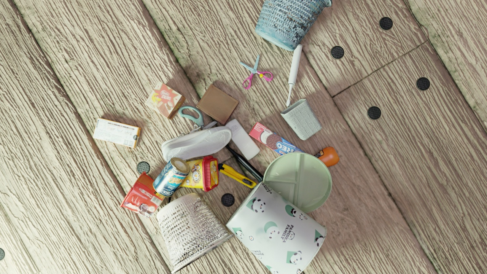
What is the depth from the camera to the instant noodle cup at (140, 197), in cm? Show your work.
Edge pixels: (145, 172), (121, 207)
Actual span across the line of sight ≈ 14.1 cm
Span in the image = √((145 − 121)² + (207 − 172)²) = 42 px
Focal length ≈ 350 px
Depth = focal length × actual span ÷ span in the image = 350 × 14.1 ÷ 42 = 117.5 cm
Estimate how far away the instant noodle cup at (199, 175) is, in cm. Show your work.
Edge pixels: (180, 185), (217, 185)
Actual span across the line of sight ≈ 12.8 cm
Span in the image = 217 − 180 = 37 px
Depth = focal length × actual span ÷ span in the image = 350 × 12.8 ÷ 37 = 121.1 cm
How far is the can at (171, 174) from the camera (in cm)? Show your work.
Edge pixels: (184, 160), (158, 193)
Actual span across the line of sight ≈ 13.4 cm
Span in the image = √((184 − 158)² + (193 − 160)²) = 42 px
Depth = focal length × actual span ÷ span in the image = 350 × 13.4 ÷ 42 = 111.7 cm
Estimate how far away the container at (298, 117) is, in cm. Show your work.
Edge pixels: (291, 105), (313, 135)
Actual span across the line of sight ≈ 12.6 cm
Span in the image = √((313 − 291)² + (135 − 105)²) = 37 px
Depth = focal length × actual span ÷ span in the image = 350 × 12.6 ÷ 37 = 119.2 cm
